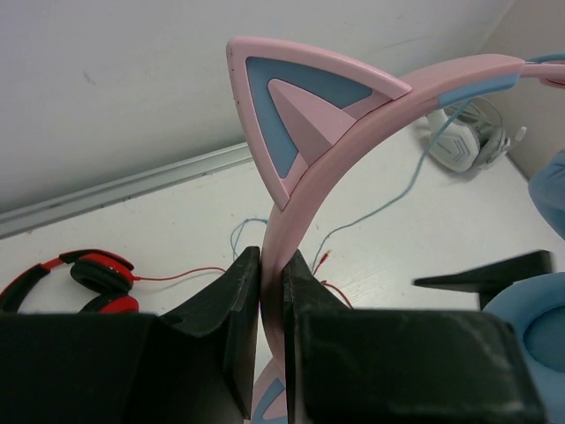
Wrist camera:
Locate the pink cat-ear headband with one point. x=300, y=132
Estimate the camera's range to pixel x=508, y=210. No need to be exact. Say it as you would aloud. Seven hundred sixty-eight millimetres
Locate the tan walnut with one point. Not in the image
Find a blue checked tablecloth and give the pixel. Not in frame
